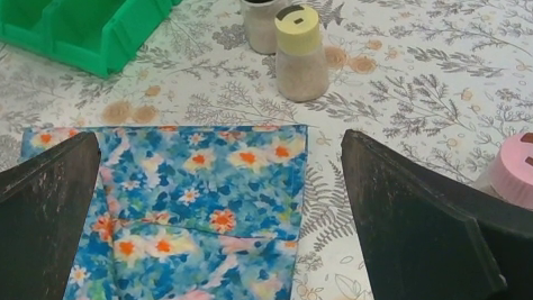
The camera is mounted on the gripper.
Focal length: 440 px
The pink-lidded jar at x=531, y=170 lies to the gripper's right.
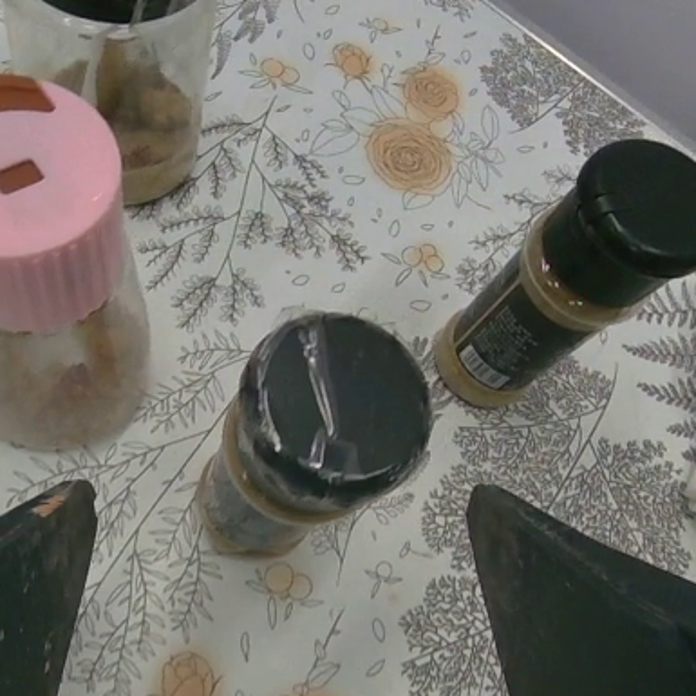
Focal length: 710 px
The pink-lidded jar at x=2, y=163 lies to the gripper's left.
